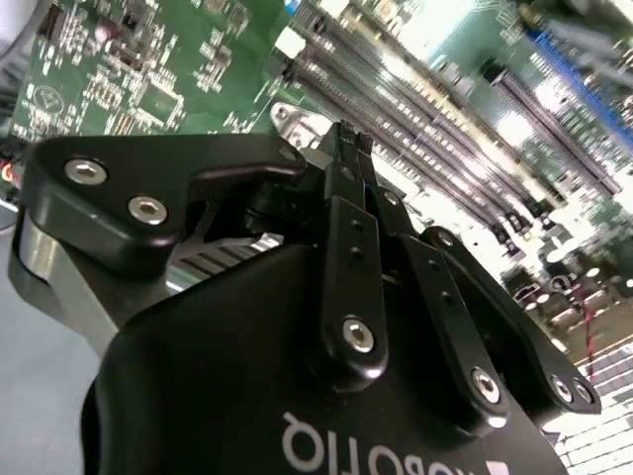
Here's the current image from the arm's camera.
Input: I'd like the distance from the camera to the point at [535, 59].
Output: about 15.7 cm
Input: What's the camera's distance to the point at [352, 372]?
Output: about 6.5 cm
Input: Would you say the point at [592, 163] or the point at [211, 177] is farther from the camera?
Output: the point at [592, 163]
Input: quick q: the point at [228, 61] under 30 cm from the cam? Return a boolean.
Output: true
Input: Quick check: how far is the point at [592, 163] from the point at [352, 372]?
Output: about 17.3 cm
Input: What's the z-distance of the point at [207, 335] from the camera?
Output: about 6.4 cm
